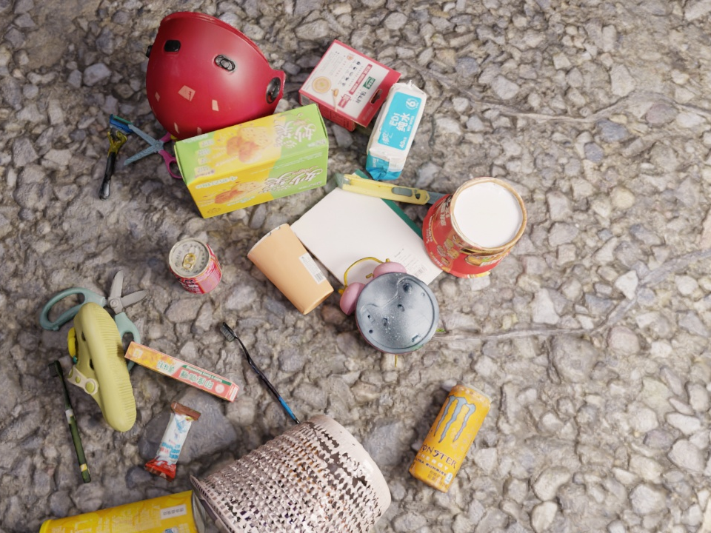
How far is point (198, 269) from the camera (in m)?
0.969
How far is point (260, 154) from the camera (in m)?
0.971
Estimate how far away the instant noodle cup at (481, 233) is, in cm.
98.7
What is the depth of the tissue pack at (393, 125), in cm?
104.7
